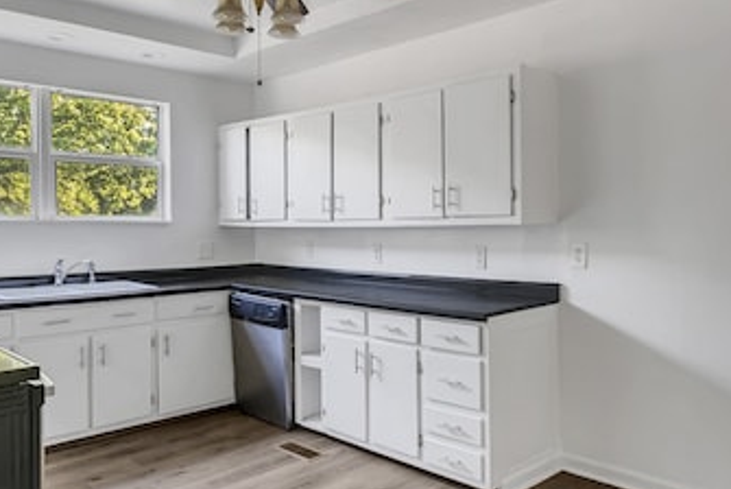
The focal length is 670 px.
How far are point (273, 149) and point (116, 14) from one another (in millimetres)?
1327

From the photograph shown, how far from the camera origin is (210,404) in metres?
4.52

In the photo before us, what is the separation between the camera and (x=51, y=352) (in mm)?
3837

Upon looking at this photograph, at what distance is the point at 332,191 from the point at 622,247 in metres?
1.87

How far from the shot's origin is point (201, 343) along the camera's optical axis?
4.46 metres

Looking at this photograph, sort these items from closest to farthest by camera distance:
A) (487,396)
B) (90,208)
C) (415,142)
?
1. (487,396)
2. (415,142)
3. (90,208)

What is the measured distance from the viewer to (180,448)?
12.9ft

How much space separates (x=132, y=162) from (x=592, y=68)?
328cm

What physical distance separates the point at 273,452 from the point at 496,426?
132cm

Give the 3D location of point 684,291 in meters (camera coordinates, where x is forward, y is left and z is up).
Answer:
(2.90, -1.41, -0.20)

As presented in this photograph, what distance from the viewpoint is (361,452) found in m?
3.74

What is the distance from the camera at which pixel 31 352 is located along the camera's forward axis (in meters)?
3.78

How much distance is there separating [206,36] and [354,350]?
235cm

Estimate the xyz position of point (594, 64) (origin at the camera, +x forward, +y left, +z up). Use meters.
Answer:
(3.17, -1.14, 0.89)

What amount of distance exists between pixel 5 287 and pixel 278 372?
1.74 metres

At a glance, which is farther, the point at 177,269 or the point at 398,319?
the point at 177,269

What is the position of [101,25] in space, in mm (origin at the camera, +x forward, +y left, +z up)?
(3936, 1555, 1307)

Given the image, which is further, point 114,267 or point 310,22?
point 114,267

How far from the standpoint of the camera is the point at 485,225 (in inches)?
140

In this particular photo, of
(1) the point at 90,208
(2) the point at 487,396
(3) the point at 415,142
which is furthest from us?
(1) the point at 90,208

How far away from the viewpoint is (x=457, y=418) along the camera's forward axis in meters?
3.20

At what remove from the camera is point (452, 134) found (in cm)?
348

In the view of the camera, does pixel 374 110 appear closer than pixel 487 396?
No
